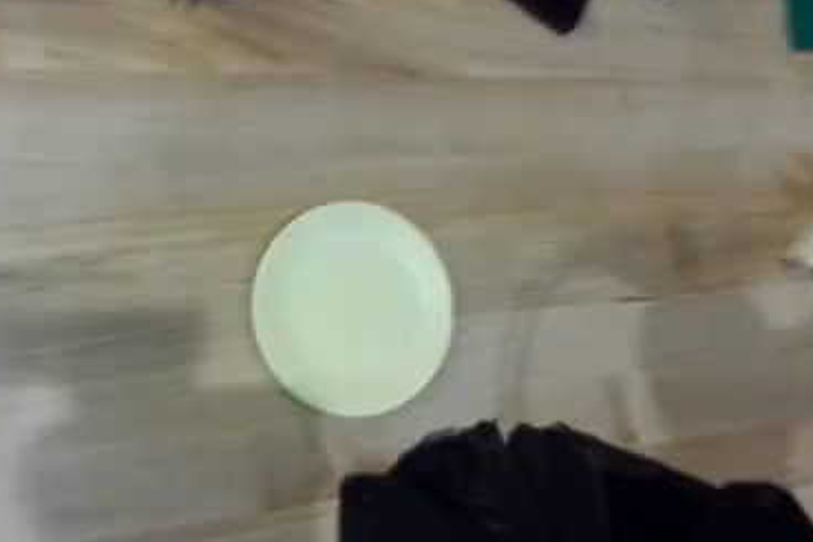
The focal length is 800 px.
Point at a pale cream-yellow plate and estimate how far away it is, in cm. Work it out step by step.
Position in the image: (354, 304)
Edges: (352, 202), (352, 414)
Apparent size = 414 - 202 = 212 px
True size ≈ 11.5 cm
Distance from the camera = focal length · true size / apparent size = 800 · 11.5 / 212 = 43.4 cm
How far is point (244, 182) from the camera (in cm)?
42.4
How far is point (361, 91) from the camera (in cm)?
44.8
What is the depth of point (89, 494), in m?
0.391
